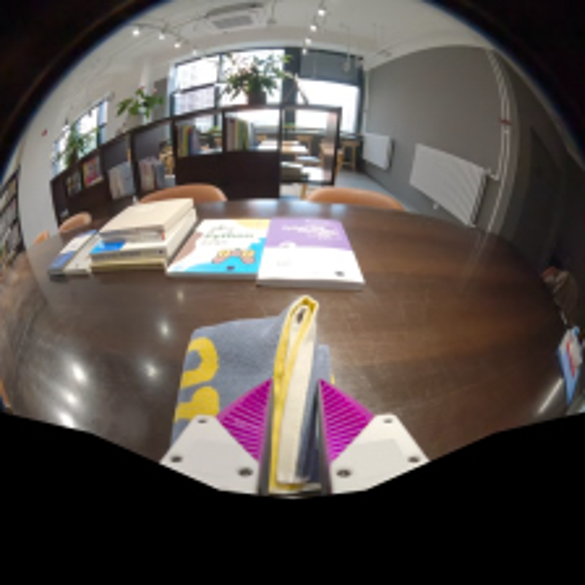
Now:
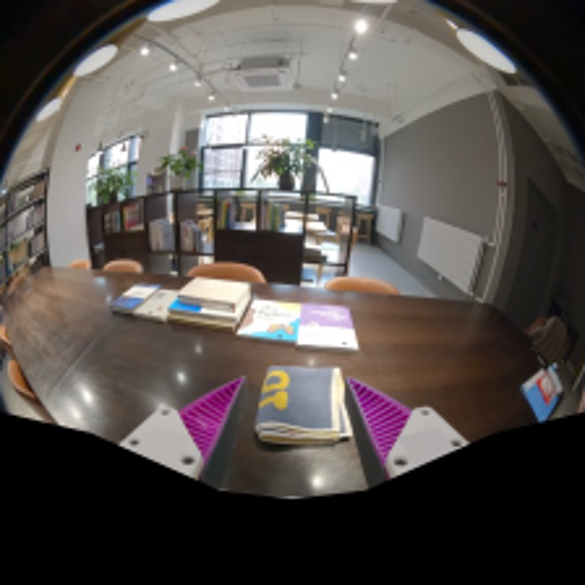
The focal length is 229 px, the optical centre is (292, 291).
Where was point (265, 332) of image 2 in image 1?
[208, 265]
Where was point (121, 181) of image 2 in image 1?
[81, 141]
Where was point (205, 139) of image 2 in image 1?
[174, 86]
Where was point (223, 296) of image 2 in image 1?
[151, 220]
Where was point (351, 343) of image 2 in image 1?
[350, 273]
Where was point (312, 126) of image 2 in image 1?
[289, 59]
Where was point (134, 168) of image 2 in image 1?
[103, 130]
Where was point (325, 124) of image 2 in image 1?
[303, 55]
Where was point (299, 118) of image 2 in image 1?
[274, 54]
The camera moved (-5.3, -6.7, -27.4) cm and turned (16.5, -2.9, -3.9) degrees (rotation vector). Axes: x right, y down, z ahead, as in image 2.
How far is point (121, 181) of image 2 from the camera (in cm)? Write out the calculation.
Match in image 1: (81, 141)
Lens distortion: too large to triangulate
Estimated depth ≈ 170.8 cm
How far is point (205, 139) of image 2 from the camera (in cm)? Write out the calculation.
Match in image 1: (174, 86)
Lens distortion: too large to triangulate
Estimated depth ≈ 500.2 cm
